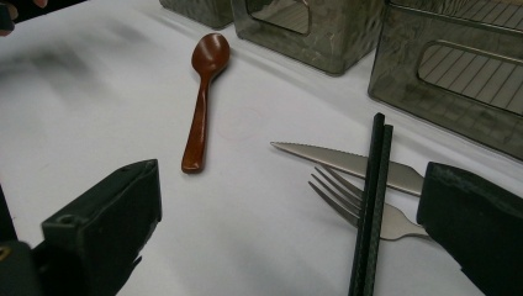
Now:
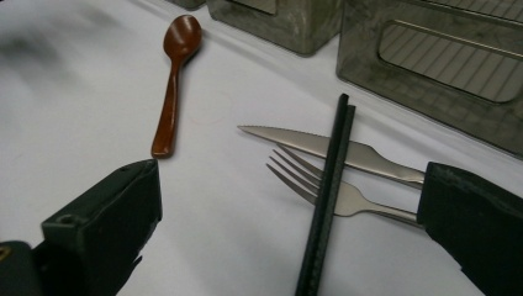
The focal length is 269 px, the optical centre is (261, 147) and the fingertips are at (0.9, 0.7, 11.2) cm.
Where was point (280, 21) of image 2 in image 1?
[311, 41]
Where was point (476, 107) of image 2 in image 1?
[520, 128]
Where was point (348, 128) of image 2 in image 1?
[387, 148]
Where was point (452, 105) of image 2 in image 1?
[494, 126]
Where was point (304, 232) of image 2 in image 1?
[347, 256]
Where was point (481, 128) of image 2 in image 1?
out of view
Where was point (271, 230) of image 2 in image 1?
[312, 252]
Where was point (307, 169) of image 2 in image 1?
[348, 189]
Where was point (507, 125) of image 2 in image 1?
out of view
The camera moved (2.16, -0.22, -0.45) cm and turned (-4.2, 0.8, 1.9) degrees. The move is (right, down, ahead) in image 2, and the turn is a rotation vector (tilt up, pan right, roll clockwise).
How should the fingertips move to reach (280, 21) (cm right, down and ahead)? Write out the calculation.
Same point in image 1: (311, 41)
Lens distortion: small
With the camera's turn undone = (311, 41) rotated by (4.2, -0.8, -1.9) degrees = (305, 16)
Parallax in x = 305 - 280 = 25 px
Pixels from centre = 305 - 261 = 44 px
Depth = (focal length × move right - pixels from centre × move ahead) / parallax = (269 × 2.16 - 44 × (-0.45)) / 25 = (581.04 - (-19.8)) / 25 = 600.84 / 25 = 24.0 cm
Right of the camera = (x - centre x) × depth / focal length = (280 - 261) × 24.0 / 269 = 1.7 cm
Down from the camera = (y - centre y) × depth / focal length = (21 - 147) × 24.0 / 269 = -11.2 cm
From the fingertips = (right, down, depth) - fingertips = (1.7, -11.2, 24.0) - (0.9, 0.7, 11.2) = (0.8, -11.9, 12.8) cm
Between the fingers? no
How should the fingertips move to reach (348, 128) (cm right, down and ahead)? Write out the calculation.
Same point in image 1: (387, 148)
Lens distortion: small
With the camera's turn undone = (387, 148) rotated by (4.2, -0.8, -1.9) degrees = (382, 124)
Parallax in x = 382 - 348 = 34 px
Pixels from centre = 382 - 261 = 121 px
Depth = (focal length × move right - pixels from centre × move ahead) / parallax = (269 × 2.16 - 121 × (-0.45)) / 34 = (581.04 - (-54.45)) / 34 = 635.49 / 34 = 18.7 cm
Right of the camera = (x - centre x) × depth / focal length = (348 - 261) × 18.7 / 269 = 6.0 cm
Down from the camera = (y - centre y) × depth / focal length = (128 - 147) × 18.7 / 269 = -1.3 cm
From the fingertips = (right, down, depth) - fingertips = (6.0, -1.3, 18.7) - (0.9, 0.7, 11.2) = (5.1, -2.0, 7.5) cm
Between the fingers? no
